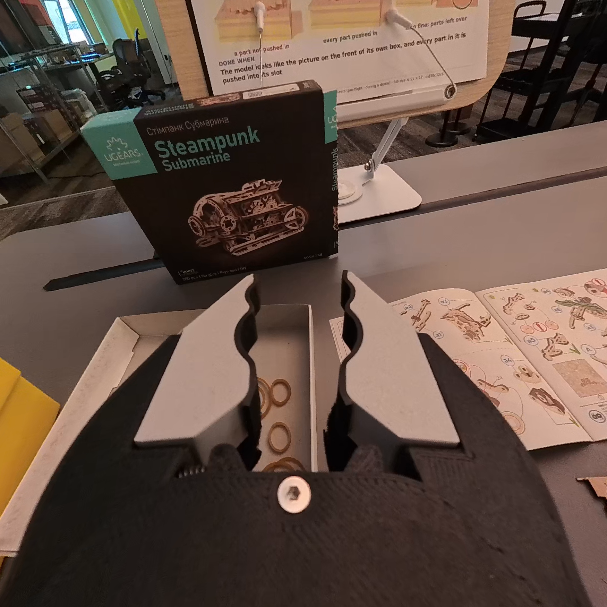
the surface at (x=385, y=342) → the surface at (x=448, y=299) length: 205 millimeters
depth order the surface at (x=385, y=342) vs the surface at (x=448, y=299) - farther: the surface at (x=448, y=299)
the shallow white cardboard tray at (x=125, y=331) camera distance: 271 millimeters
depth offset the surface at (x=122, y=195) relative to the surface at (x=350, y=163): -1958 millimeters
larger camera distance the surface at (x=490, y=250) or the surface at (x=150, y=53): the surface at (x=150, y=53)
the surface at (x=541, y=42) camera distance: 3618 millimeters
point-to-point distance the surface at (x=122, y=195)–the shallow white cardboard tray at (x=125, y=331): 126 millimeters
